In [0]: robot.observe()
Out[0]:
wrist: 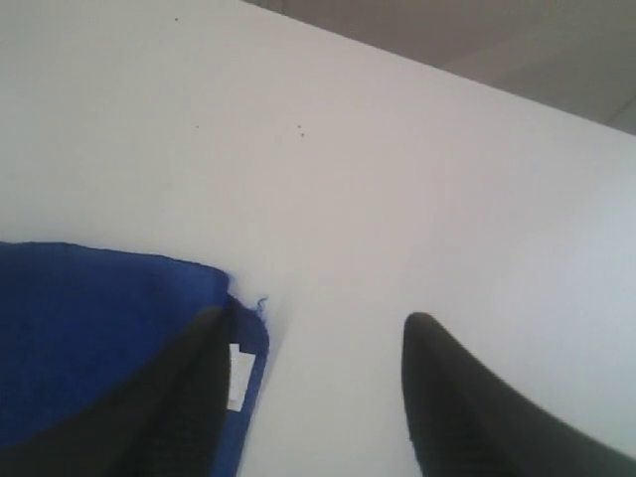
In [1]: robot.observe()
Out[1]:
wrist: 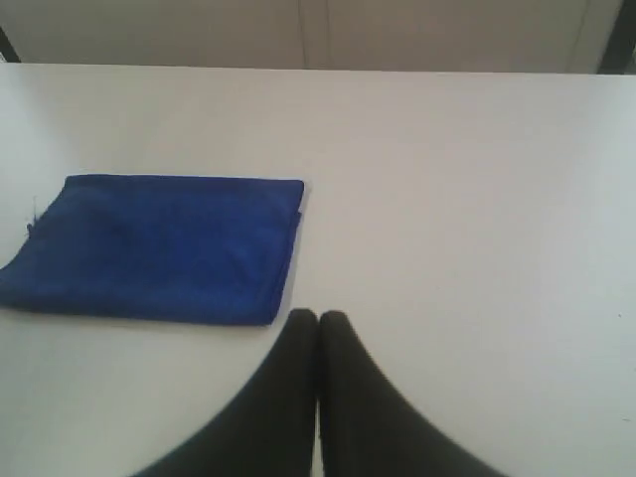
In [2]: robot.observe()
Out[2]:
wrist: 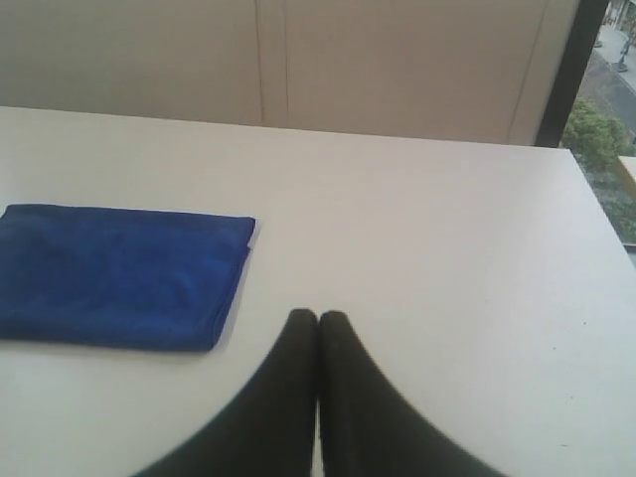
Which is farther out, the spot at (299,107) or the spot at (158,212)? the spot at (299,107)
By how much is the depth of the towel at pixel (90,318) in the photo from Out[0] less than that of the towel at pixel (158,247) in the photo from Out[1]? 29.2 centimetres
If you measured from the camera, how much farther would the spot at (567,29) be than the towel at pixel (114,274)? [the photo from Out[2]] ~37.0 centimetres
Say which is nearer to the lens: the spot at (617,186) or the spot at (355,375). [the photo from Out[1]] the spot at (355,375)
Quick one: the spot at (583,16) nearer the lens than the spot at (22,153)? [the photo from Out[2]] no
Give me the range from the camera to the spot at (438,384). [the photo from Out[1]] ~40.3 centimetres
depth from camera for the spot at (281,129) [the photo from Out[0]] ~30.2 centimetres
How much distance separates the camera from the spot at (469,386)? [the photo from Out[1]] ~40.0 centimetres
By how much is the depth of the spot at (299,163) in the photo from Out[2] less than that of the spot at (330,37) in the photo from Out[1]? 35.2 centimetres
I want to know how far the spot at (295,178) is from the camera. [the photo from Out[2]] ~67.3 centimetres
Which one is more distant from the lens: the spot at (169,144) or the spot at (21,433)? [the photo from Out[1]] the spot at (169,144)
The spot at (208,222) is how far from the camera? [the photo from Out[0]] ~26.5 centimetres
